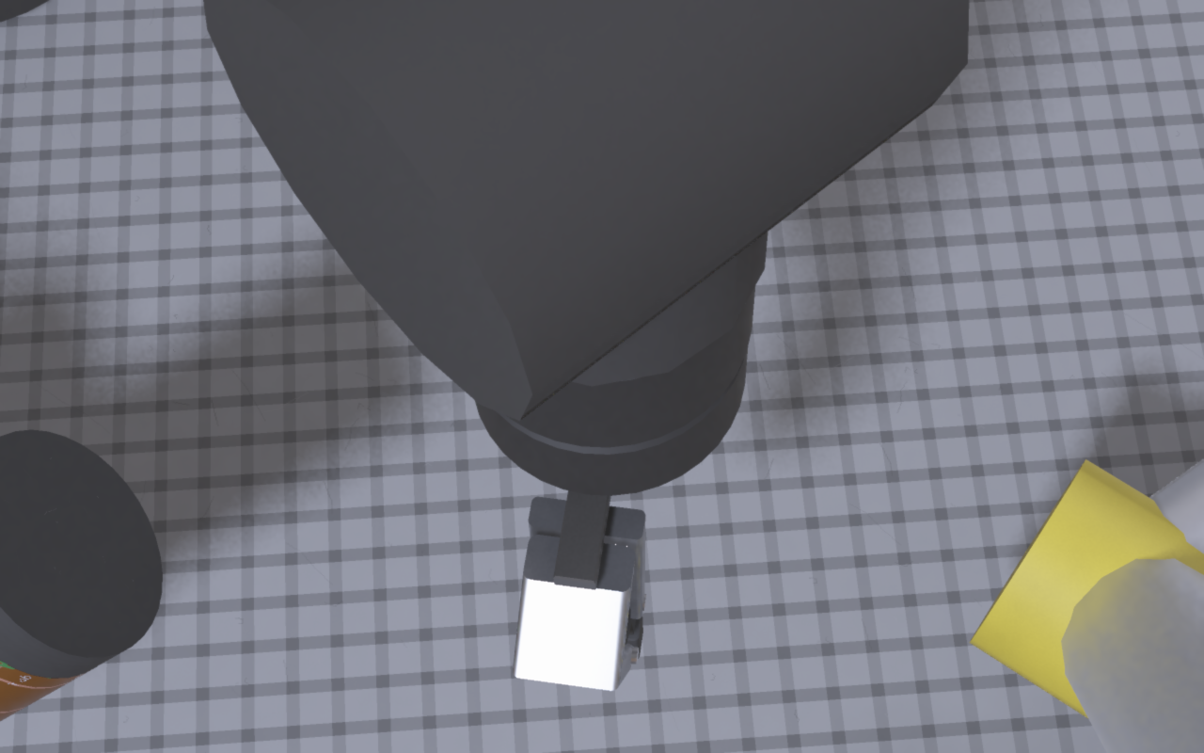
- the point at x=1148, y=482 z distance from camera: 76.5 centimeters
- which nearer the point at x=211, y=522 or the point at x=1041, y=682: the point at x=1041, y=682
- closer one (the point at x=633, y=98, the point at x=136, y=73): the point at x=633, y=98
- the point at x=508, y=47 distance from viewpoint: 30.9 centimeters
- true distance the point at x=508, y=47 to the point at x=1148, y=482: 52.0 centimeters
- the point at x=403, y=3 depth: 31.0 centimeters
